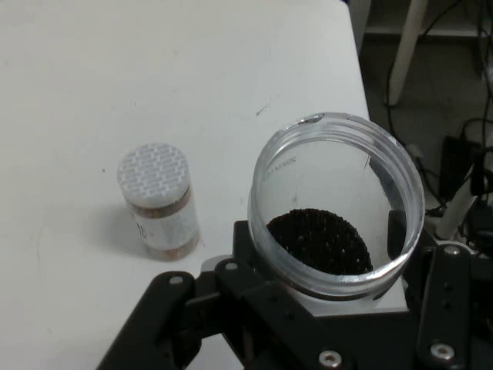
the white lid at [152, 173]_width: 6 cm.
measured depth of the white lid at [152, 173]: 42 cm.
